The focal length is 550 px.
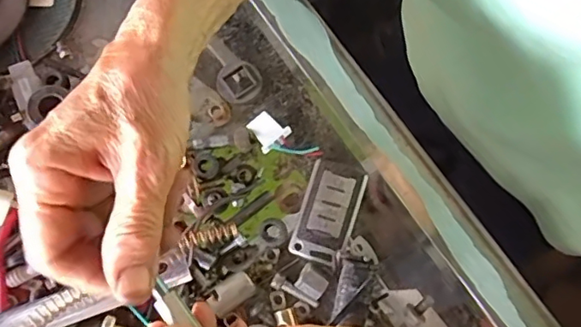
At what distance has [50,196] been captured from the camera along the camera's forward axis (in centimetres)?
22.7

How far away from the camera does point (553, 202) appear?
49.3cm

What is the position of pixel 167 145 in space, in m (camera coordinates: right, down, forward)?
(-0.052, -0.008, 0.235)

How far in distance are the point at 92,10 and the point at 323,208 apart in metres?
0.20

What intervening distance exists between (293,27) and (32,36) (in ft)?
0.54

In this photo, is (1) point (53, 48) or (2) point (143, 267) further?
(1) point (53, 48)

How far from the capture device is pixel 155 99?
23.7 cm

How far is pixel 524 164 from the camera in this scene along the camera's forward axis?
0.49 meters

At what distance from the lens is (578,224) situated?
1.567 ft

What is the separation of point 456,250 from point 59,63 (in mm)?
267

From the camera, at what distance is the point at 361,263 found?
0.30 m

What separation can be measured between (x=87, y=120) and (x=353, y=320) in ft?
0.55

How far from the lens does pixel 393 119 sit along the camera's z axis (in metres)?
0.34

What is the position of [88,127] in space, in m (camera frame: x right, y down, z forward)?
(-0.084, -0.015, 0.229)

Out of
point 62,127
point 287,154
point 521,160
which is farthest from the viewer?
point 521,160

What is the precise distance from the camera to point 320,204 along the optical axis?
0.32 meters

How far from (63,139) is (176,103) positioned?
0.05 m

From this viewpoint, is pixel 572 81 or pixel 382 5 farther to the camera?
pixel 382 5

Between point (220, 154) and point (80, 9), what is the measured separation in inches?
5.21

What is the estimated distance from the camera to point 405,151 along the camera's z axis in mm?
340

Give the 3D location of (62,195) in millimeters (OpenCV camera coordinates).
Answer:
(-95, 13, 230)

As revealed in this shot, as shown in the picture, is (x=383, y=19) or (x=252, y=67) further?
(x=383, y=19)

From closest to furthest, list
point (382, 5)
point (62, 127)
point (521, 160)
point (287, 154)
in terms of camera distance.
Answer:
point (62, 127) < point (287, 154) < point (521, 160) < point (382, 5)
